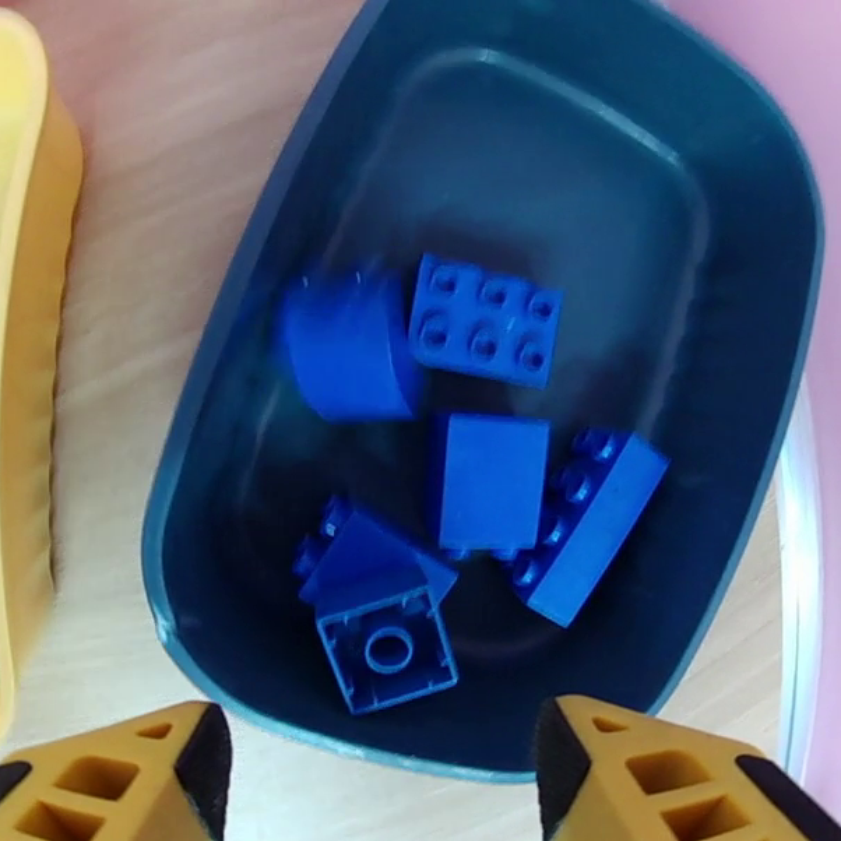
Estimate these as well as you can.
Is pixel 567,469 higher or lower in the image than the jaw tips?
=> higher
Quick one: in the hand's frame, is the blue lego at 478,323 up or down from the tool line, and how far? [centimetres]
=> 3.6 cm up
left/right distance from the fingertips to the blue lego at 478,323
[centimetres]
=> 2.9 cm to the right
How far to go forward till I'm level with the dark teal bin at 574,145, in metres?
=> about 0.165 m
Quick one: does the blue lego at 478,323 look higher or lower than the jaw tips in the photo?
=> higher
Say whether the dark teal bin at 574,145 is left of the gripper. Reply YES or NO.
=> NO
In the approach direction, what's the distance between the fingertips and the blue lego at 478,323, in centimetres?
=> about 11.5 cm
